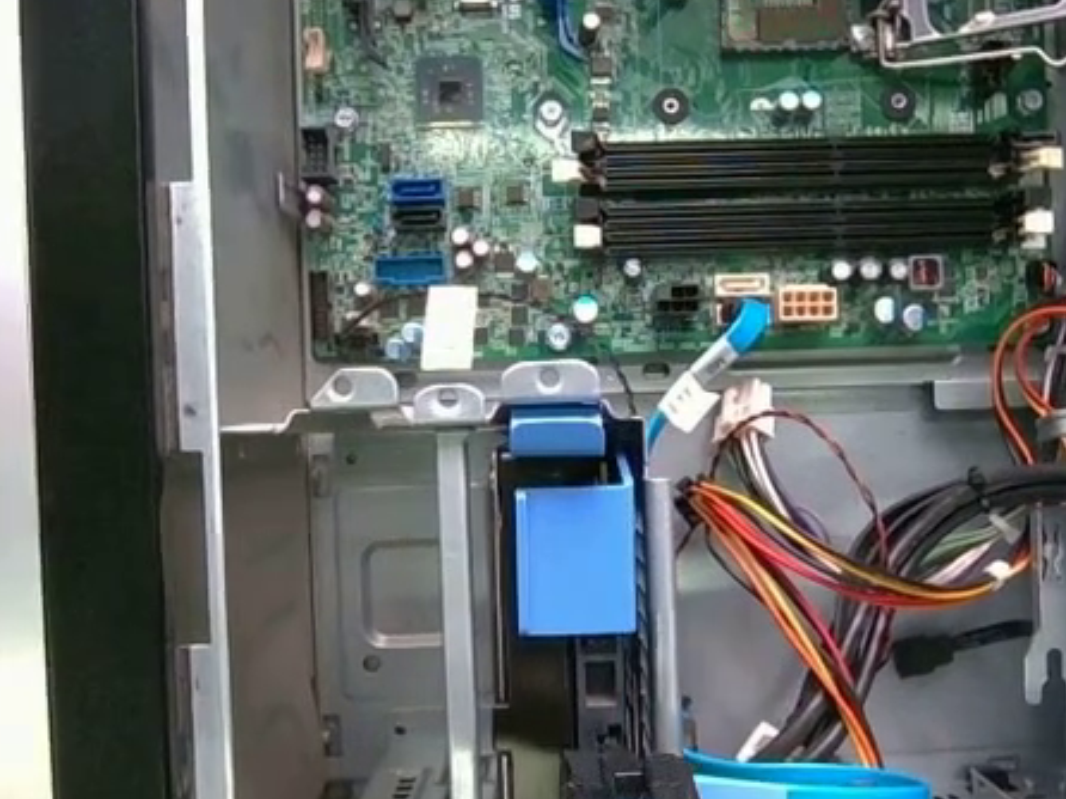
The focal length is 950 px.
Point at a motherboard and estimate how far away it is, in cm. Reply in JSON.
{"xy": [603, 106], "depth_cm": 30.5}
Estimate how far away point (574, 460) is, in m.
0.17
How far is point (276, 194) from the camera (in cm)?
28.3
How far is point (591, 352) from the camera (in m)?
0.31
